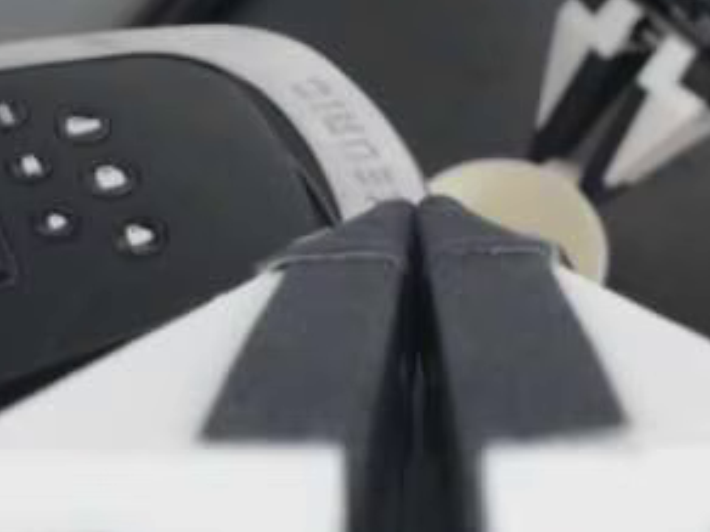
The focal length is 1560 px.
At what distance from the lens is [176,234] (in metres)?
0.295

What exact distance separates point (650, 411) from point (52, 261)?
0.738ft

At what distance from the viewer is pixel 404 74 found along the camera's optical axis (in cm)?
71.9

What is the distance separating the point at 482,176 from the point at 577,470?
521 millimetres

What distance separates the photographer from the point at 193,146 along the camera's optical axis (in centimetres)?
31.1

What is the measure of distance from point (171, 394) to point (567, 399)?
1.9cm

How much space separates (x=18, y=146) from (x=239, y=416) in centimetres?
24.0

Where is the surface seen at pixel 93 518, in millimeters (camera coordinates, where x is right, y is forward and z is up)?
(-11, 64, -10)

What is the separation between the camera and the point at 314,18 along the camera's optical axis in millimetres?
743

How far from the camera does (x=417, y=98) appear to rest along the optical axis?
0.709m

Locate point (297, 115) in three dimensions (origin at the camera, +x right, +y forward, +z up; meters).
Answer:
(-0.012, 0.327, 0.032)

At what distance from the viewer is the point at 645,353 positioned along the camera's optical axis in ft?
0.271

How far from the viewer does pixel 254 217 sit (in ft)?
0.986

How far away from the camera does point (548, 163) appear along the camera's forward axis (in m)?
0.607

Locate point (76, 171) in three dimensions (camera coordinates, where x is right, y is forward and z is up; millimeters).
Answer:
(-54, 302, 18)

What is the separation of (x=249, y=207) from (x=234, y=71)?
0.141 feet

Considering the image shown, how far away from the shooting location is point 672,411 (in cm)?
7.3

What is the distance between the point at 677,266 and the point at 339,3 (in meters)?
0.216
